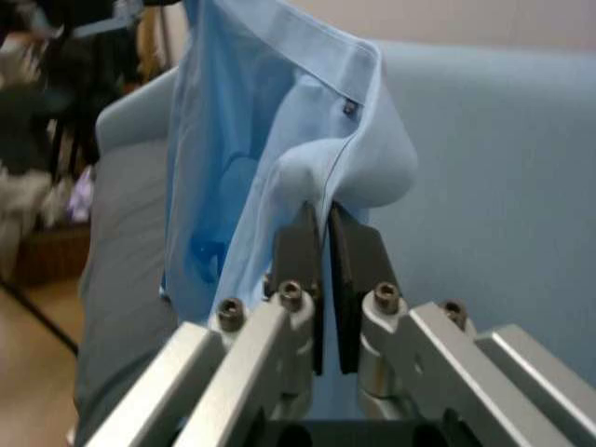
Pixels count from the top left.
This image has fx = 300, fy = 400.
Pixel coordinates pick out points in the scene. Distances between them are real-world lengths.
- Measure the straight-line distance from pixel (x=496, y=157) to pixel (x=407, y=68). A rough figure will do. Spell it out.
- twenty-one centimetres
- Of pixel (x=407, y=68) and pixel (x=46, y=209), which is a longer way from the camera?
- pixel (x=46, y=209)
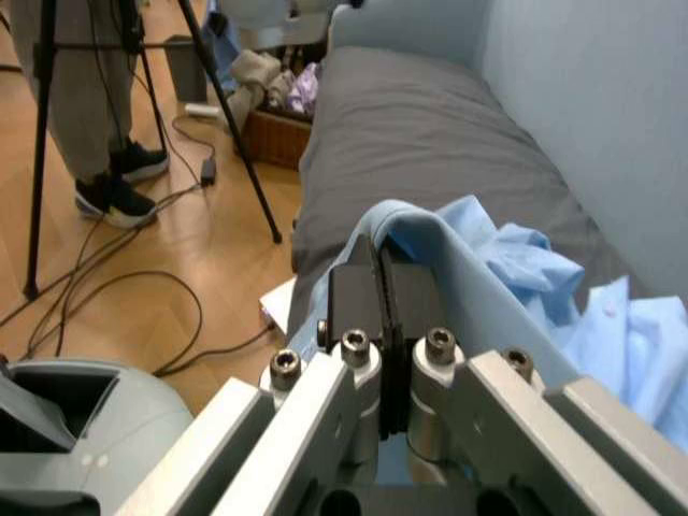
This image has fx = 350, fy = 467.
- Measure the straight-line distance from pixel (x=616, y=43) to pixel (x=83, y=214). A rough figure will do. Spell it out.
- one hundred fifty-six centimetres
- Of pixel (x=260, y=71) and pixel (x=146, y=212), which is a longer way from the camera?
- pixel (x=260, y=71)
